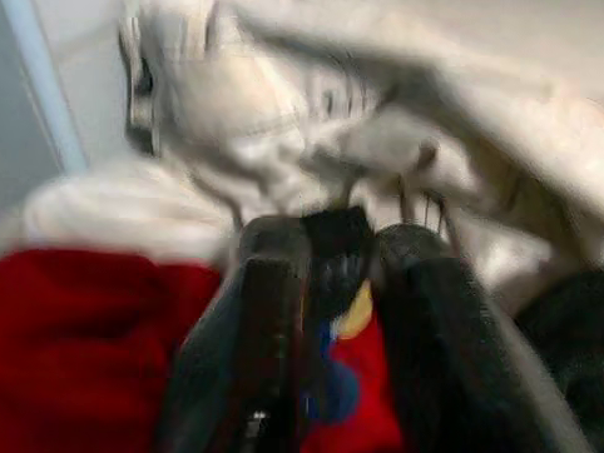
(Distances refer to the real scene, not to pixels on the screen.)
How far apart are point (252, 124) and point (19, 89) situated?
5.30 inches

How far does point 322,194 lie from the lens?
0.227 metres

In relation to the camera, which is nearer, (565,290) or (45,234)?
(565,290)

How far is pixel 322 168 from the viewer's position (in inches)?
8.61

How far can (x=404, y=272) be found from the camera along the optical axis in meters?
0.078

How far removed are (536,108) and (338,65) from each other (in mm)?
74

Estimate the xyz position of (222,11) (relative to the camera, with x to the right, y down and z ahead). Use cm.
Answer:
(-3.2, -8.6, 19.6)

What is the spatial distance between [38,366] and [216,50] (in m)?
0.129

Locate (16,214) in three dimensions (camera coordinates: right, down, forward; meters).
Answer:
(-0.125, -0.005, 0.219)

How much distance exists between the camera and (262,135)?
0.694 ft

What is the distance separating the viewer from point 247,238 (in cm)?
9.1

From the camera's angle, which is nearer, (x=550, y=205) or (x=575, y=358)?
(x=575, y=358)

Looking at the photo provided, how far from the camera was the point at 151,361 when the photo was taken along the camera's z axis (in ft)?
0.576

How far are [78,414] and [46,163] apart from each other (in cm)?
18.1

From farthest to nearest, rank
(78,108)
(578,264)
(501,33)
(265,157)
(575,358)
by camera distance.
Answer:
(501,33), (78,108), (265,157), (578,264), (575,358)

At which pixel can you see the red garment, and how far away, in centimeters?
[36, 359], 15.9 centimeters

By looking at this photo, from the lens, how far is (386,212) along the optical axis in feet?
0.724

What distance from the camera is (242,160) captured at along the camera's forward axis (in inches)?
8.55
